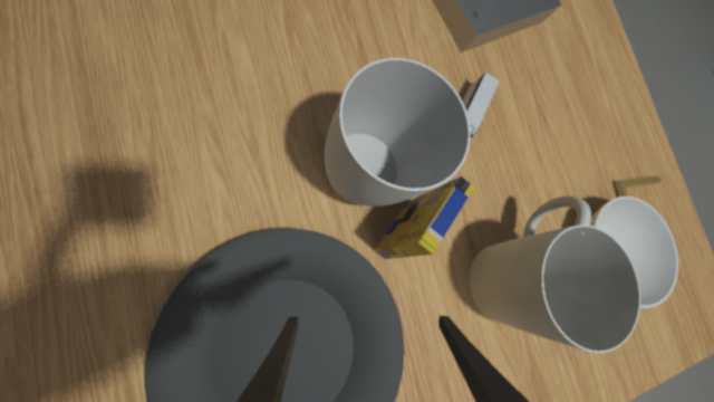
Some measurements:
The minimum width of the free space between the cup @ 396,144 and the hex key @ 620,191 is 27.4 cm.
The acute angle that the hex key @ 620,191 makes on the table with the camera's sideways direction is 10°.
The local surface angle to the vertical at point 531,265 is 2°.
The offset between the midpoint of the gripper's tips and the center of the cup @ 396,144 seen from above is 12.6 cm.
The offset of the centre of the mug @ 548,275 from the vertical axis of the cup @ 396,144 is 18.4 cm.
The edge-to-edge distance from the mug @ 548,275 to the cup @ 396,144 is 9.1 cm.
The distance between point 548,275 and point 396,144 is 19.9 cm.
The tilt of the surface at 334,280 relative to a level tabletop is 21°.
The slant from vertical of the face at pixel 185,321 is 81°.
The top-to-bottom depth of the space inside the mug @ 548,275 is 9.5 cm.
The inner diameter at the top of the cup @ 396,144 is 9.1 cm.
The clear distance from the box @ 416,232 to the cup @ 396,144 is 0.9 cm.
